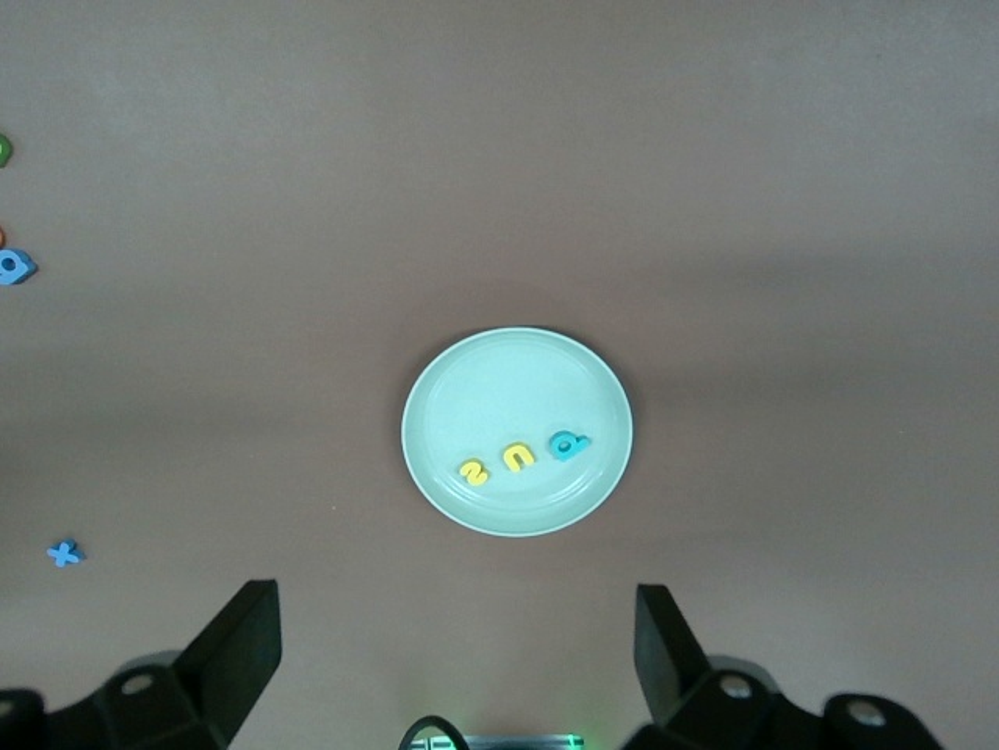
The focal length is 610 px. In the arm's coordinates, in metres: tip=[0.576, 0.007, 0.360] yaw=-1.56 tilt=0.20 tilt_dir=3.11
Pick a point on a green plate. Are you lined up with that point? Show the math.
Green plate: at (469, 391)
Going straight down, the gripper lands at: (489, 313)
Error right in the image: about -0.019 m
Error up in the image: about -0.069 m
Image right, in the arm's axes = (cos(yaw), sin(yaw)) = (cos(-1.56), sin(-1.56)) = (0.011, -1.000)
Image up, in the arm's axes = (-sin(yaw), cos(yaw)) = (1.000, 0.011)
Move = error right * image right + error up * image up = -0.019 * (0.011, -1.000) + (-0.069) * (1.000, 0.011) = (-0.069, 0.018) m
Target = tip + move = (0.576, 0.007) + (-0.069, 0.018) = (0.507, 0.025) m
Length of the move = sqrt((-0.069)^2 + 0.018^2) = 0.071 m
Lined up (within 0.02 m)? 0.071 >= 0.02, so no
